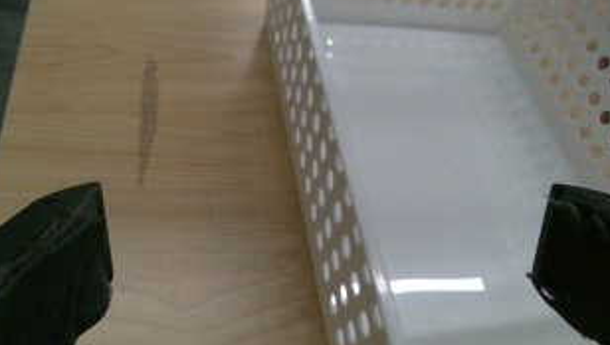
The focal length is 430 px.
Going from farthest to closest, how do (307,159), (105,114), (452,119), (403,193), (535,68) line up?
(535,68)
(452,119)
(403,193)
(105,114)
(307,159)

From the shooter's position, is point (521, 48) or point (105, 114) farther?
point (521, 48)

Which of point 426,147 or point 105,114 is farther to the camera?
point 426,147

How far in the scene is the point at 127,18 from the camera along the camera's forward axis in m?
0.275

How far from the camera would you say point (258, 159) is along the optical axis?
0.798 feet

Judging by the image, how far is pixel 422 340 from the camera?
0.210 meters

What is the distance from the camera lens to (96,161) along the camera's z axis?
0.217 meters

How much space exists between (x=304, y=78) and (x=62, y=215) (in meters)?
0.151

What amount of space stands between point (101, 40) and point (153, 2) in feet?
0.162

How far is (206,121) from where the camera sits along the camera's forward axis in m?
0.248

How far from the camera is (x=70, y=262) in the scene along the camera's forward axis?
0.071 m

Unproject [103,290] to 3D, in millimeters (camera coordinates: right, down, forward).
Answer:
(-40, 24, 83)

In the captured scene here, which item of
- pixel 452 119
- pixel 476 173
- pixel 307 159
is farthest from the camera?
pixel 452 119

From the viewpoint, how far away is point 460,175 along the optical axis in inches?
10.74

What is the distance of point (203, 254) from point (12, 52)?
1.137 meters

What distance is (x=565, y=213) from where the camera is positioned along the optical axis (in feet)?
0.270

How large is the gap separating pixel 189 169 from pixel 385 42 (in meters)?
0.179

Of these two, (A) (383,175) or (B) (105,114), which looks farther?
(A) (383,175)

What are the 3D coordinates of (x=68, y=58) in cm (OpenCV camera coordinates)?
(-14.1, -6.8, 24.7)

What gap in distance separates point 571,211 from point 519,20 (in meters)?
0.307

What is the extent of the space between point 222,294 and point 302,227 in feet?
0.181

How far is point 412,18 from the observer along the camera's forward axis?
334 millimetres

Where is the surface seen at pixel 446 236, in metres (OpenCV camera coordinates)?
(0.079, 0.036, 0.246)
